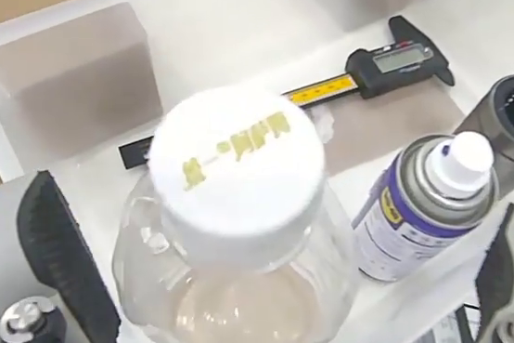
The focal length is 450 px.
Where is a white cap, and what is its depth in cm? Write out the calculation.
Pixel: (460, 164)
Opposite edges: (429, 182), (492, 151)
Size in the image = √((492 - 429)² + (182 - 151)²) = 70 px
Real size ≈ 2.5 cm
Depth = focal length · real size / size in the image = 450 · 2.5 / 70 = 16.1 cm
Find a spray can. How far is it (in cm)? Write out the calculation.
Pixel: (435, 191)
Opposite edges: (393, 161), (450, 243)
Size in the image = √((450 - 393)² + (243 - 161)²) = 100 px
Real size ≈ 4.1 cm
Depth = focal length · real size / size in the image = 450 · 4.1 / 100 = 18.4 cm
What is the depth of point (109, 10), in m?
0.20
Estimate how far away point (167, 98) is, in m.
0.28
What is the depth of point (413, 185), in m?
0.18
